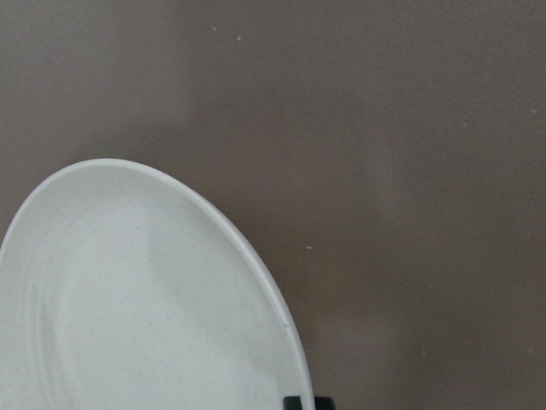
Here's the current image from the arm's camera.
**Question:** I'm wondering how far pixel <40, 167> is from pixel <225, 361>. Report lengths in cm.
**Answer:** 16cm

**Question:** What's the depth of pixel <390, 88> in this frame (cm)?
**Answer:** 17cm

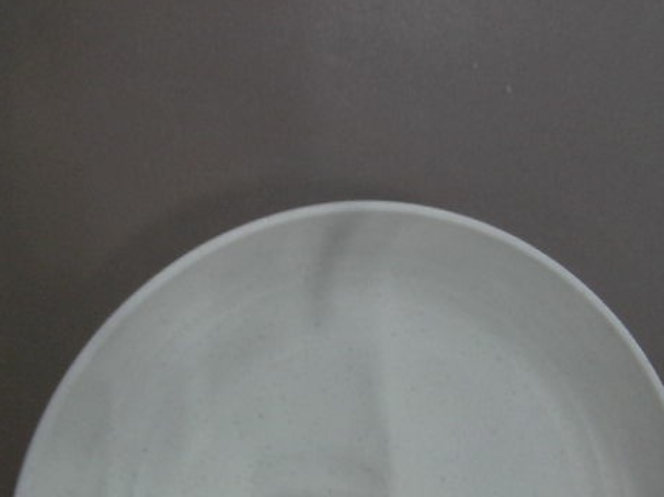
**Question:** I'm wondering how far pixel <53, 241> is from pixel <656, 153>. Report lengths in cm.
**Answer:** 21cm

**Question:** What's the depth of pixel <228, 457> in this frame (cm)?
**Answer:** 20cm

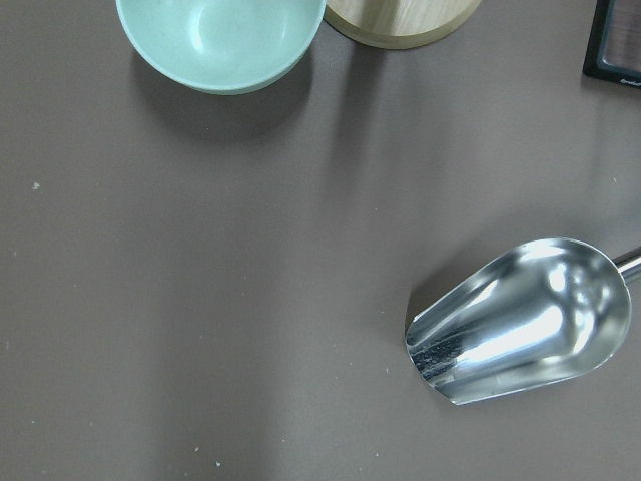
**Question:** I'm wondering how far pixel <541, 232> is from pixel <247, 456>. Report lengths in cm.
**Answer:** 28cm

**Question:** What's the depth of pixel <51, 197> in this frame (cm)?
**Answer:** 34cm

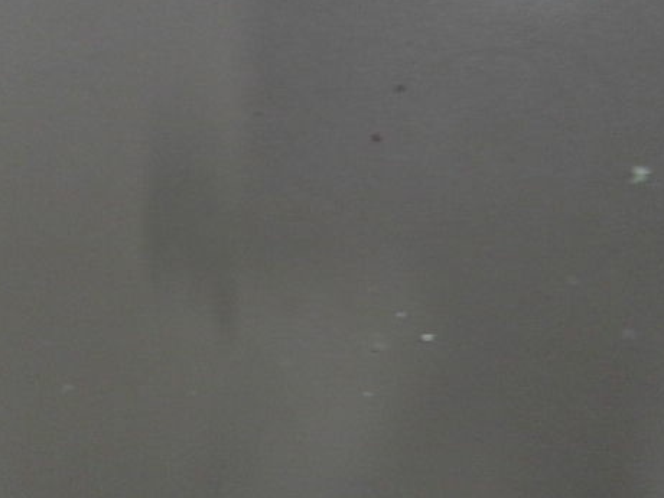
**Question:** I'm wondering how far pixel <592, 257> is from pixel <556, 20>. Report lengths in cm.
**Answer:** 8cm

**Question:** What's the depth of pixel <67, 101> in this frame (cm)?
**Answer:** 27cm

